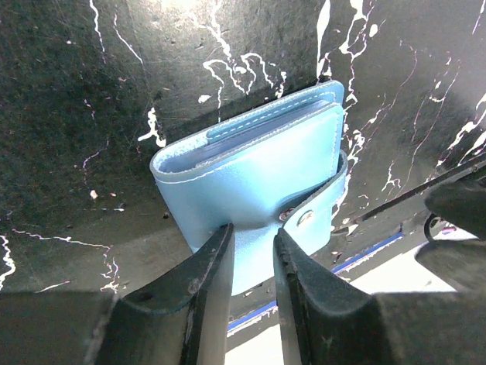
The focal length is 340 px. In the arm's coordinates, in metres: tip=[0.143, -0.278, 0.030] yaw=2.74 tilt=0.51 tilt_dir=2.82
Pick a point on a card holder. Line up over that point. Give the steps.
Card holder: at (251, 173)
Spot straight below the gripper: (250, 229)
Gap right in the image ~ 0.000 m
Gap up in the image ~ 0.035 m
Image right, in the arm's axes = (cos(yaw), sin(yaw)) = (cos(2.74), sin(2.74)) = (-0.920, 0.391)
Image up, in the arm's axes = (-sin(yaw), cos(yaw)) = (-0.391, -0.920)
Move = gap right * image right + gap up * image up = 0.000 * (-0.920, 0.391) + 0.035 * (-0.391, -0.920) = (-0.014, -0.032) m
Target = tip + move = (0.143, -0.278) + (-0.014, -0.032) = (0.129, -0.310) m
Distance to move = sqrt((-0.014)**2 + (-0.032)**2) = 0.035 m
Lined up to begin with (within 0.02 m)? 0.035 >= 0.02, so no
